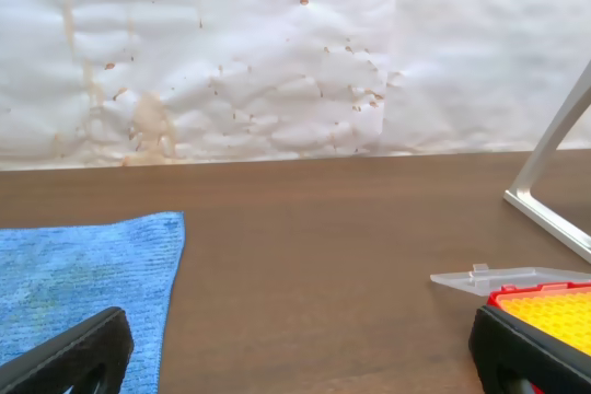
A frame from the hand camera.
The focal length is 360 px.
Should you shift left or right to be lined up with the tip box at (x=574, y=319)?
Right.
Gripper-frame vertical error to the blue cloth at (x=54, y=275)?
0.152 m down.
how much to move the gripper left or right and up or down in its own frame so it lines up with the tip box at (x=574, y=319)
0.190 m right; 0.112 m down.
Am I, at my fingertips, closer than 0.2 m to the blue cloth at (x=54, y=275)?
No.
